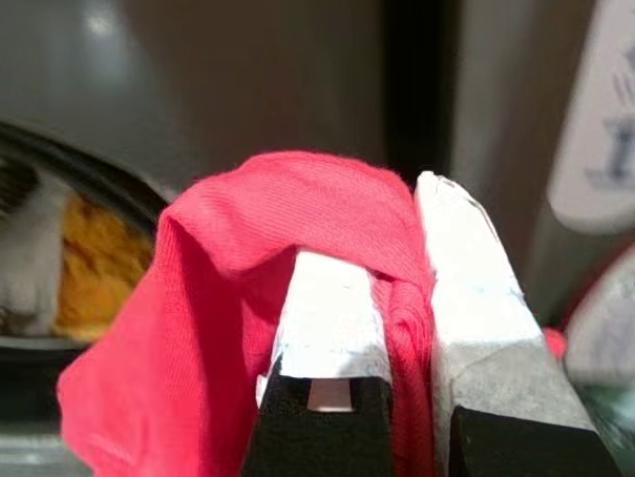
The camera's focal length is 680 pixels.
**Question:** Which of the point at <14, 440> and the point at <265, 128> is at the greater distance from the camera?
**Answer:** The point at <14, 440>.

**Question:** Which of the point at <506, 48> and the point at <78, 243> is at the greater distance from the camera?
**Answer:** The point at <78, 243>.

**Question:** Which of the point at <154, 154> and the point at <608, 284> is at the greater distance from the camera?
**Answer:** The point at <608, 284>.

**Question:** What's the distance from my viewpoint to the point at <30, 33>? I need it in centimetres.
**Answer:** 25.8 cm.

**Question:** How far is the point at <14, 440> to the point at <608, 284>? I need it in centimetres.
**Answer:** 57.8 cm.

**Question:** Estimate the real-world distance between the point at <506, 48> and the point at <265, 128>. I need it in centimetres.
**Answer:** 11.1 cm.

